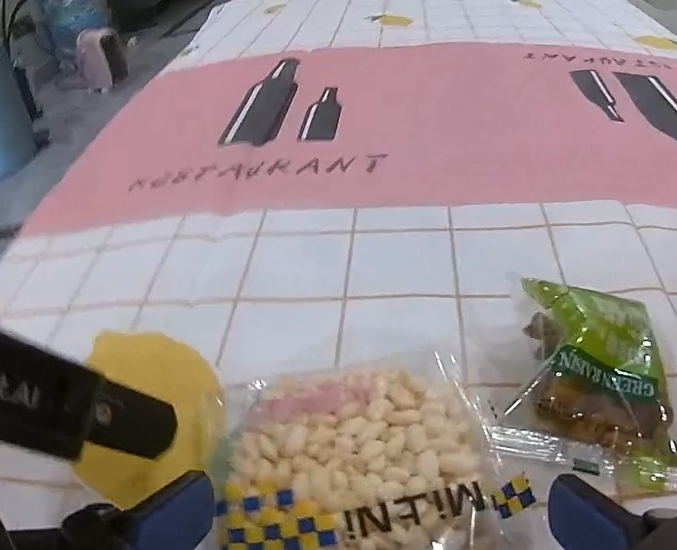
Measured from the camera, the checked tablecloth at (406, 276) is 241mm away.
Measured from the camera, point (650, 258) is 234mm away.
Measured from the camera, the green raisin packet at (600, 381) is 154mm away.
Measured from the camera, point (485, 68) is 435mm away.
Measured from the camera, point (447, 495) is 138mm away.
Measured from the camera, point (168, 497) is 101mm away.
